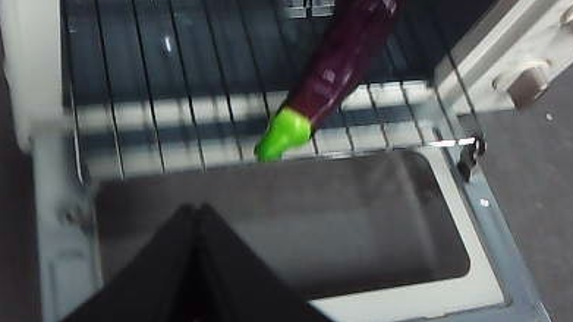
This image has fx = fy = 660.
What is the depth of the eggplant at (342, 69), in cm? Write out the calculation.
Actual size ≈ 3.1 cm
Edge pixels: (314, 54), (360, 79)
Apparent size = √((360 − 314)² + (79 − 54)²) = 52 px
Distance from the camera = focal length × actual size ÷ apparent size = 660 × 3.1 ÷ 52 = 39.3 cm
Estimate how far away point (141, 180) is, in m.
0.456
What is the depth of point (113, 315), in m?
0.088
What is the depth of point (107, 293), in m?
0.094
